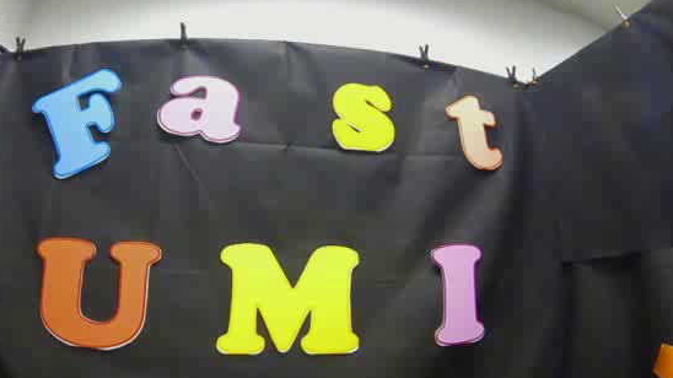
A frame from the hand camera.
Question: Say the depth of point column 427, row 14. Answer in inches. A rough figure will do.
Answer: ~62 inches.

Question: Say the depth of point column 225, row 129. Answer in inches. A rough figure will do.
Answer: ~41 inches.

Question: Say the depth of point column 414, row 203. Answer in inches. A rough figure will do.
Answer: ~44 inches.

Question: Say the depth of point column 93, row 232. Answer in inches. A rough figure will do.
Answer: ~32 inches.

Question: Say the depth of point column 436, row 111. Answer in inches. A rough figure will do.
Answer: ~49 inches.

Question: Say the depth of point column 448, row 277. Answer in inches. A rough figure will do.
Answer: ~41 inches.

